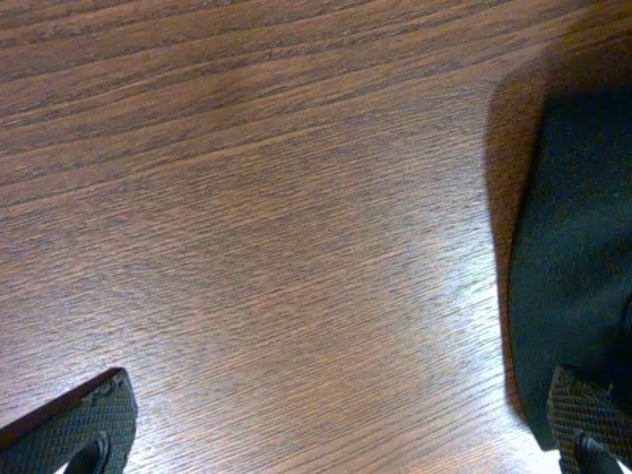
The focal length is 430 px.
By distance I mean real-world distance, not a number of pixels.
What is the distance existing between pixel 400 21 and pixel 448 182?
0.184 ft

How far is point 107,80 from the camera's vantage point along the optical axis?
12.2 cm

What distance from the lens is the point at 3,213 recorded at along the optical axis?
0.431 feet

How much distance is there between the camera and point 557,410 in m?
0.088

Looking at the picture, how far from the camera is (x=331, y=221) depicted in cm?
15.0

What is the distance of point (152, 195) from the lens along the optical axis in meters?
0.136

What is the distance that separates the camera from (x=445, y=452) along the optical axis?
0.211 metres

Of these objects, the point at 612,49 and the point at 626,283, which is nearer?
the point at 612,49

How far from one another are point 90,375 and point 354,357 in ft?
0.324

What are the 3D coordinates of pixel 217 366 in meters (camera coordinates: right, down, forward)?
(-0.037, 0.050, 0.166)

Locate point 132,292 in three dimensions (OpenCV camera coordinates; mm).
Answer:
(-62, 19, 148)

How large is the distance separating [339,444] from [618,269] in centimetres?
14.6

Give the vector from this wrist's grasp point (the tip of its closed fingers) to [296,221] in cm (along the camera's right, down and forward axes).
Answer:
(-1.2, -3.9, 5.3)

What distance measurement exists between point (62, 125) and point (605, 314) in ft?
0.720

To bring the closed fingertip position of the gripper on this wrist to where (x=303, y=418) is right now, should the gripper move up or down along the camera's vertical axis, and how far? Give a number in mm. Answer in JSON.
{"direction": "down", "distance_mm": 44}

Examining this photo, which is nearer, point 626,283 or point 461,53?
point 461,53

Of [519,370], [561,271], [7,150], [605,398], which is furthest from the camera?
[519,370]

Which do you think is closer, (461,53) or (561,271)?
(461,53)

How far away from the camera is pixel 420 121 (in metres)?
0.142

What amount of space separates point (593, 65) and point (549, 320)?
0.107 metres

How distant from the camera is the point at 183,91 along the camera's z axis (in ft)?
0.413

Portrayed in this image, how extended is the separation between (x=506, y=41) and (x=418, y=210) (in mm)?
63

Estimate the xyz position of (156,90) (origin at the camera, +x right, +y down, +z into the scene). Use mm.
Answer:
(-45, -42, 125)

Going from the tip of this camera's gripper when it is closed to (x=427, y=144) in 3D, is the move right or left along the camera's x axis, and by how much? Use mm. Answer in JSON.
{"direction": "right", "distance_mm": 33}

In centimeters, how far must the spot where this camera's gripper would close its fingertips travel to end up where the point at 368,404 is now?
10.3

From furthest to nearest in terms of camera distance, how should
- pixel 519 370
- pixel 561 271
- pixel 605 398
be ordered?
1. pixel 519 370
2. pixel 561 271
3. pixel 605 398

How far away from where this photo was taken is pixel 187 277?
0.149 m
